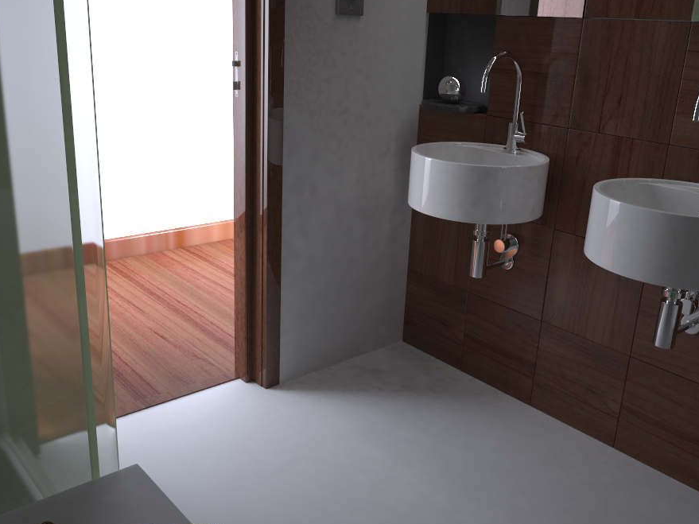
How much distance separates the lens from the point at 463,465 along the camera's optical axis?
2.09 metres

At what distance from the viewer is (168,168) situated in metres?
3.73

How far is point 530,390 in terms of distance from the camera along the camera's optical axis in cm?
241

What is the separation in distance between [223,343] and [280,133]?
962mm

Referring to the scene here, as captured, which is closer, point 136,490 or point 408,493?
point 136,490

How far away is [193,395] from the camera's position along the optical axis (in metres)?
2.40

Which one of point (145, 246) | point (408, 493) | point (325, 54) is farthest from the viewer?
point (145, 246)

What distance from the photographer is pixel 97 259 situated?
1.14 m

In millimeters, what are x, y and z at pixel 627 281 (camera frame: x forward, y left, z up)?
(2063, -816, -58)

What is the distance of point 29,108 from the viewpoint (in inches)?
39.9

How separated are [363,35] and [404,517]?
4.90 ft

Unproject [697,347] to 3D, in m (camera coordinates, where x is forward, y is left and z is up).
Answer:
(1.94, -0.96, -0.23)

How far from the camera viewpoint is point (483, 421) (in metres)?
2.32

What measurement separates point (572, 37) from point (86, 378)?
164 cm

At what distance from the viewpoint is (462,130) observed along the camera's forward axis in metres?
2.44

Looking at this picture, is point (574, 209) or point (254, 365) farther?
point (254, 365)

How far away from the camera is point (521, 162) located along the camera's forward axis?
218cm

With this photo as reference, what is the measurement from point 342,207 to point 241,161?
401 millimetres

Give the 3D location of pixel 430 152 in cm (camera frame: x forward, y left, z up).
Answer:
(227, -26, 36)

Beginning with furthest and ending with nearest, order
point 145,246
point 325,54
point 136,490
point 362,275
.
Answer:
point 145,246 > point 362,275 > point 325,54 > point 136,490

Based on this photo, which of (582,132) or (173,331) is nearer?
(582,132)

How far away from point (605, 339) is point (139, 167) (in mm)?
2477

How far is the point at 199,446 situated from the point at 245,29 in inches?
49.5
